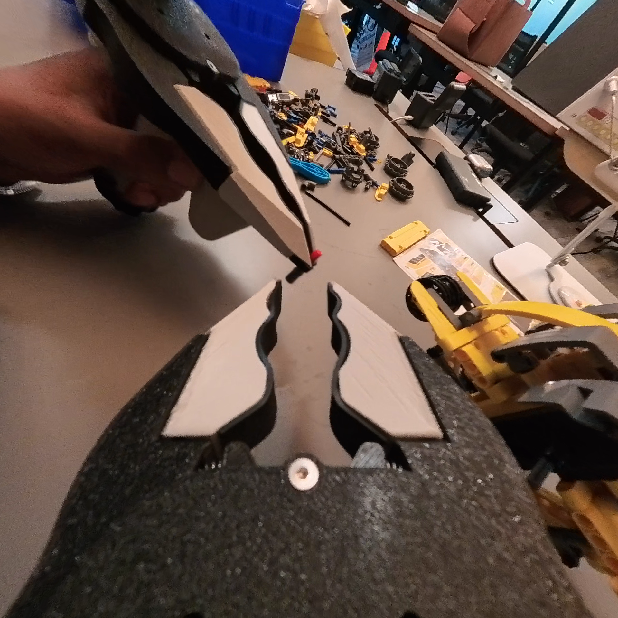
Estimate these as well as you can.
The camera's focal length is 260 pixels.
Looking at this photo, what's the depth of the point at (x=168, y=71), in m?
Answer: 0.110 m
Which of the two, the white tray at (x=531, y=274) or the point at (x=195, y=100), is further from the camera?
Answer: The white tray at (x=531, y=274)
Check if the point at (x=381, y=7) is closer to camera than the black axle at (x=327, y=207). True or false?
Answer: False
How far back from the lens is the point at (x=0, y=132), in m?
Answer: 0.129 m
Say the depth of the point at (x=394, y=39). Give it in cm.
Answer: 267.9 cm
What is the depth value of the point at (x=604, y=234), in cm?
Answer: 301.0 cm
